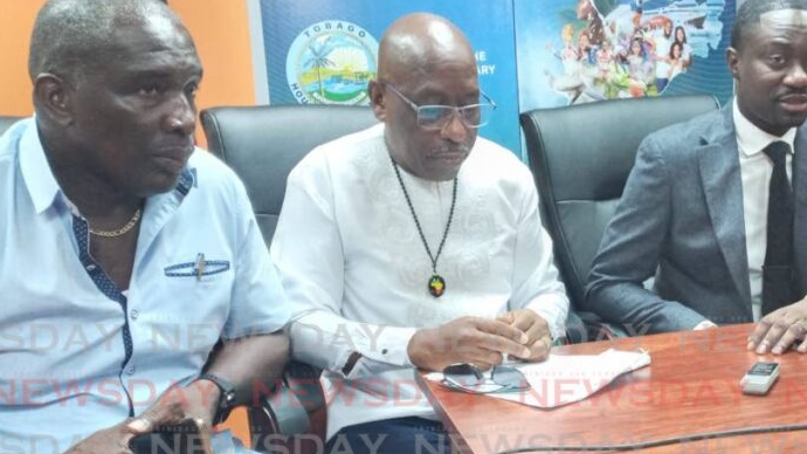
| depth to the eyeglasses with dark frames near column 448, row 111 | 196.0 centimetres |
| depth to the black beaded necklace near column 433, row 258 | 205.6 centimetres |
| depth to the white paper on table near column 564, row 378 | 163.5 centimetres |
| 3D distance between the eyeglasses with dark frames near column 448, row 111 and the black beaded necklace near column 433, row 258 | 25.7 centimetres |
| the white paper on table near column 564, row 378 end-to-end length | 30.1 centimetres |
